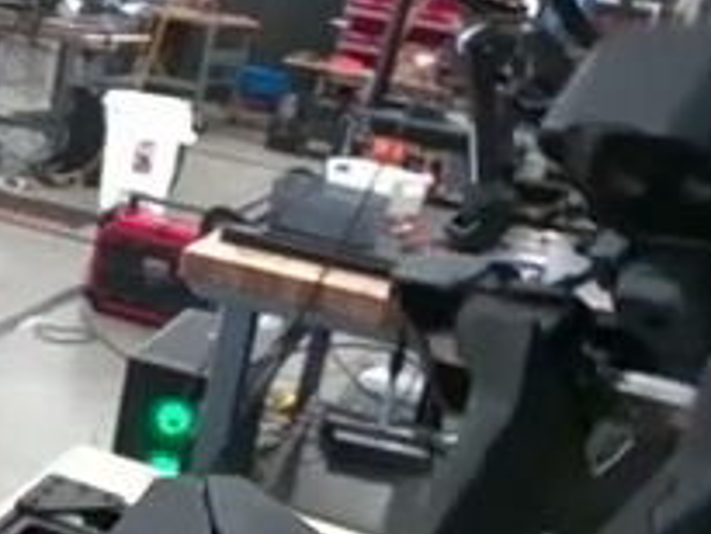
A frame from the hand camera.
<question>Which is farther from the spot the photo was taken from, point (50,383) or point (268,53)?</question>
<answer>Point (268,53)</answer>
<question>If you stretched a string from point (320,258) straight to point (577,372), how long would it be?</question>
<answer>1.55 meters</answer>
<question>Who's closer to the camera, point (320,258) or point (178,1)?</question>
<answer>Point (320,258)</answer>
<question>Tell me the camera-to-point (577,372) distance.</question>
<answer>0.31 meters</answer>
